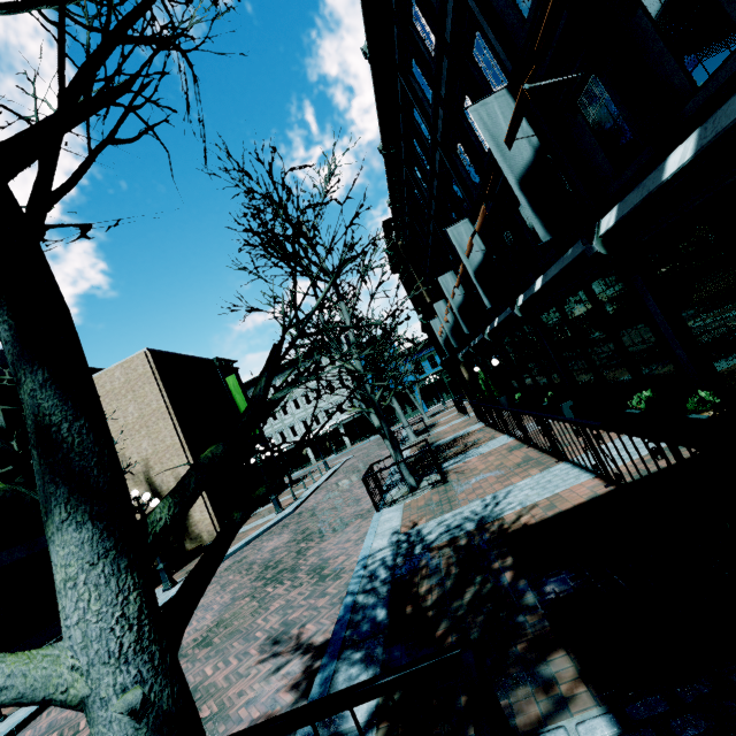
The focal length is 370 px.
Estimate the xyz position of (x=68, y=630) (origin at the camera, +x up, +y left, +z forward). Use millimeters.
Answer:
(-919, 1048, 1287)

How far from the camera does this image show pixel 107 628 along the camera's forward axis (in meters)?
1.29

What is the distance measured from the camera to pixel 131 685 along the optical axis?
127cm

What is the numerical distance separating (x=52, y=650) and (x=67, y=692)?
146mm

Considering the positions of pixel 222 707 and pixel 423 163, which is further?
pixel 423 163

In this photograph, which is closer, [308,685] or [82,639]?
[82,639]

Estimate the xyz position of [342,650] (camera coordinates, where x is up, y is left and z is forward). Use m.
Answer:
(-3.51, 0.32, 4.57)

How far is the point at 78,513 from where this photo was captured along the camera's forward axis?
140cm

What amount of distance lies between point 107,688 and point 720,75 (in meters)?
6.57

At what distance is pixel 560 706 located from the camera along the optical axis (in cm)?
269

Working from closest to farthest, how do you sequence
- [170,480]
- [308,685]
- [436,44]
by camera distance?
[308,685], [436,44], [170,480]

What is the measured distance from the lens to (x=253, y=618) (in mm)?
7277

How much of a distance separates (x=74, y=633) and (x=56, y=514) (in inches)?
16.2

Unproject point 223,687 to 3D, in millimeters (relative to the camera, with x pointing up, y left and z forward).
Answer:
(-4600, 2080, 5305)

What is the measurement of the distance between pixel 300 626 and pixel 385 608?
1916mm

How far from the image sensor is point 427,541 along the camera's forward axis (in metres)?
6.63

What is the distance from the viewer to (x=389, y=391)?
22359 millimetres

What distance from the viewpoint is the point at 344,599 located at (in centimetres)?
586

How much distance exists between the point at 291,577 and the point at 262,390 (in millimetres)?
8298

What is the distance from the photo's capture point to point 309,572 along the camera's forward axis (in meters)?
8.38

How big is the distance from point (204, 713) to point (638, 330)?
9.23 metres

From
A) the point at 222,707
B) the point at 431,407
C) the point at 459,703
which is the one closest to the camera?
the point at 459,703

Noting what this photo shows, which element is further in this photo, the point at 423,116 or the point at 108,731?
the point at 423,116
